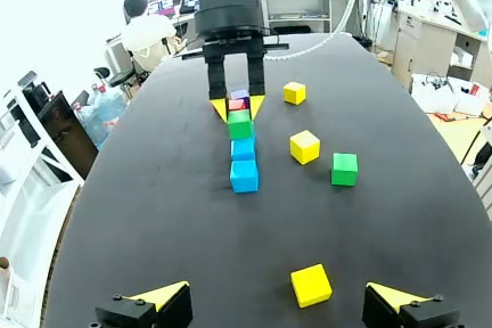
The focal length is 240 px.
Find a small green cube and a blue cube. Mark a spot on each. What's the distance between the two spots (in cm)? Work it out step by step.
Small green cube: pixel (345, 170), depth: about 28.0 cm
Blue cube: pixel (244, 171), depth: about 29.1 cm
Difference in the image plane: about 12.3 cm
Depth difference = 29.1 - 28.0 = 1.1 cm
Distance = sqrt(difference in the image plane^2 + depth difference^2) = sqrt(12.3^2 + 1.1^2) = 12.3 cm
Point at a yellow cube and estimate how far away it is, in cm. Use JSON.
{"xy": [312, 287], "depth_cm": 20.4}
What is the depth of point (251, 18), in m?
0.20
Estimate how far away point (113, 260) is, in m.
0.26
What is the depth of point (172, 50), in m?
1.69
